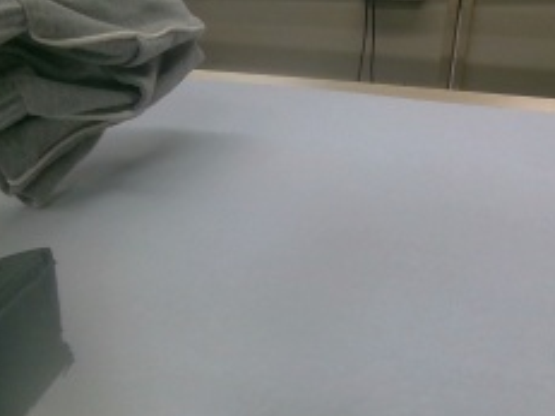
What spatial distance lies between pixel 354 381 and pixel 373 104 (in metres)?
0.284

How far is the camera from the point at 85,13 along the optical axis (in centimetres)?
26.2

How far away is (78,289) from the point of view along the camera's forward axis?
9.05 inches

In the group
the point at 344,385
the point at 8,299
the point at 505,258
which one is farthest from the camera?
the point at 505,258

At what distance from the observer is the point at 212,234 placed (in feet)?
0.872

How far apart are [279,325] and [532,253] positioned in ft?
0.410

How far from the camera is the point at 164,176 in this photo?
1.070 ft

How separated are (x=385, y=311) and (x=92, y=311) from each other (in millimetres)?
122

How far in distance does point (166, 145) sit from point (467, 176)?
0.200m

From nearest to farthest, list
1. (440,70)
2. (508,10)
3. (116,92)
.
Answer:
(116,92), (508,10), (440,70)

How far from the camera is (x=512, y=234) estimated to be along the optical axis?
0.843 feet

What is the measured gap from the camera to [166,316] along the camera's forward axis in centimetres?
21.4

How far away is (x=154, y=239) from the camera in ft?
0.867

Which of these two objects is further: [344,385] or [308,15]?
[308,15]

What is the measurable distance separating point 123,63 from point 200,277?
119 millimetres

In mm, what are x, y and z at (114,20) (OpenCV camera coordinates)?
(-86, -98, 274)

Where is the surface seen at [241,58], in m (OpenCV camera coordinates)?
(-0.115, -0.466, 1.657)

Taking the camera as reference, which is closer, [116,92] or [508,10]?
[116,92]

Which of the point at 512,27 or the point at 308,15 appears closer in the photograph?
the point at 512,27

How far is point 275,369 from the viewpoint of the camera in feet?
0.614

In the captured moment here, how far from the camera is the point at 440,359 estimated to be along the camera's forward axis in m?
0.189

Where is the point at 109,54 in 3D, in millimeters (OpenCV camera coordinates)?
(-83, -76, 258)

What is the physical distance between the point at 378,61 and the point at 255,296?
1.406 metres
